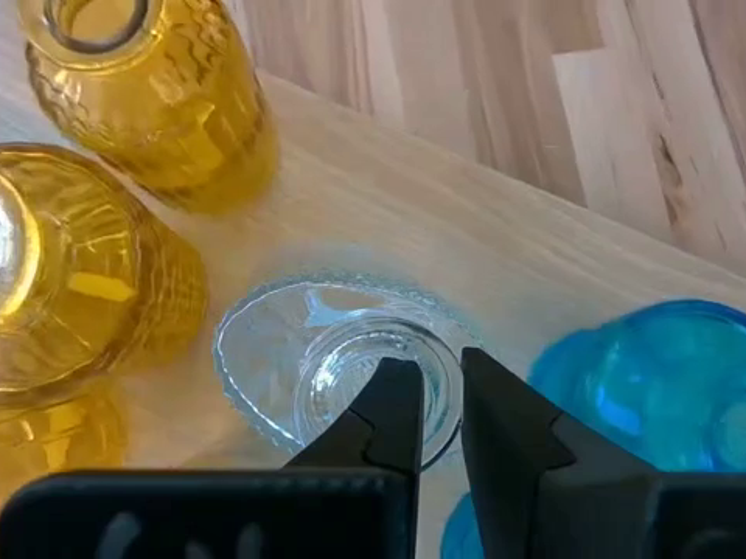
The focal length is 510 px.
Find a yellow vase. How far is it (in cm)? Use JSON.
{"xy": [145, 86], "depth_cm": 12.8}
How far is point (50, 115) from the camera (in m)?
0.137
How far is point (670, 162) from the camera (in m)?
0.277
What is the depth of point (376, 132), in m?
0.222
